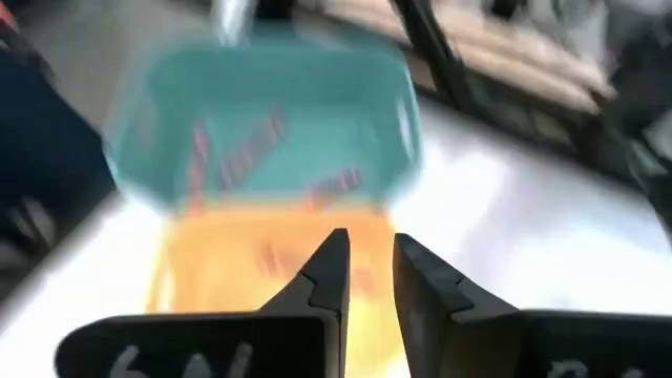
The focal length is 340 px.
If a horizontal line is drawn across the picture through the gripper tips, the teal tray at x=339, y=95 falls above it.
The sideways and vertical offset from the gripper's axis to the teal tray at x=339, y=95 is 1.1 cm left and 2.8 cm up.
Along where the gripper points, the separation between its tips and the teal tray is 22.6 cm.
